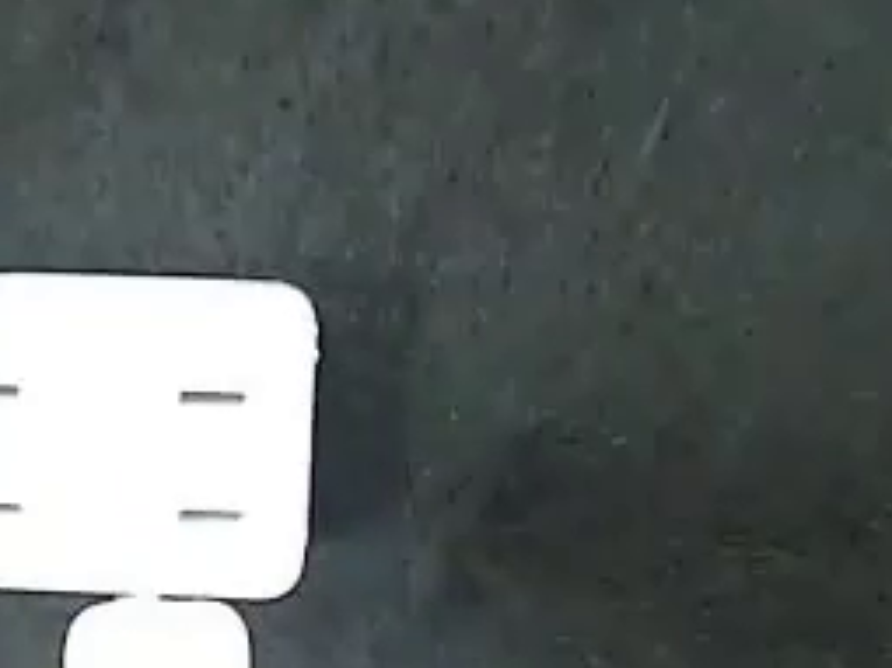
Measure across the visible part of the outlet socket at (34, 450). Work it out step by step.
Actual size ~ 2.8 cm
Edges: (30, 590), (40, 276)
Size in pixels = sqrt((40 - 30)**2 + (590 - 276)**2) = 314 px
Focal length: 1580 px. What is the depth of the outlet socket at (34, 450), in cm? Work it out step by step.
Distance from the camera = focal length * actual size / size in pixels = 1580 * 2.8 / 314 = 14.1 cm
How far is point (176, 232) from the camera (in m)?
0.168
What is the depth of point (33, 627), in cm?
18.2
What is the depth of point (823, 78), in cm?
16.0
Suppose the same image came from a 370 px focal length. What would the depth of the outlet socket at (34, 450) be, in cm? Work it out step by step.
Distance from the camera = focal length * actual size / size in pixels = 370 * 2.8 / 314 = 3.3 cm
